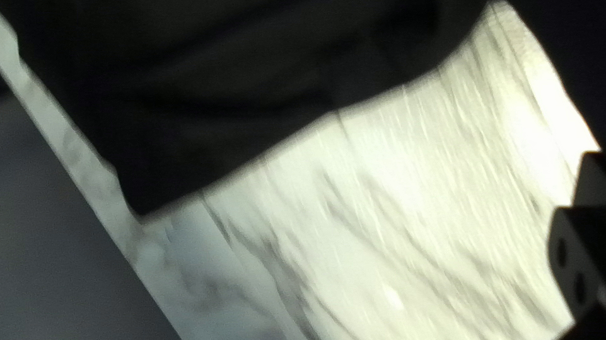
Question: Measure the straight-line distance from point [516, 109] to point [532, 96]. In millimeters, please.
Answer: 12 mm.

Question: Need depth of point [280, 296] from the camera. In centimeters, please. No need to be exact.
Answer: 58 cm.

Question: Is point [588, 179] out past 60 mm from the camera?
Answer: Yes.

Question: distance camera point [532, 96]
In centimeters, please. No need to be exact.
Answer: 37 cm.

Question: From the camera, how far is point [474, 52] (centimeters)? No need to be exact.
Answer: 37 cm.

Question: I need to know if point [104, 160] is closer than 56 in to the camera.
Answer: Yes.

